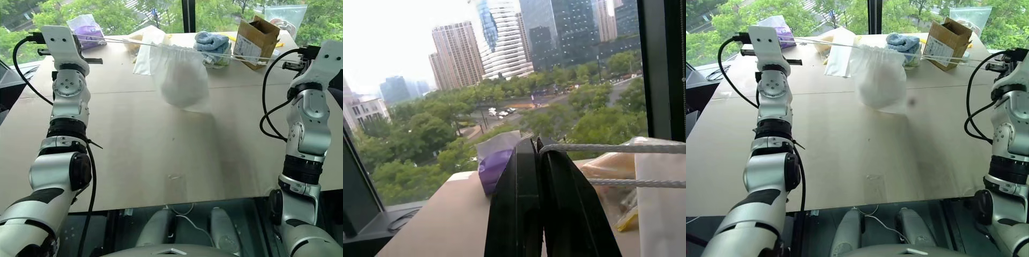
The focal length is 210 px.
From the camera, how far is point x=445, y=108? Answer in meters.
0.966 meters.
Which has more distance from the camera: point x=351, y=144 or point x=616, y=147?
Point x=351, y=144.
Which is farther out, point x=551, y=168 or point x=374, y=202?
Point x=374, y=202.
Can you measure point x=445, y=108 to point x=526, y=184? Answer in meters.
0.964 meters.
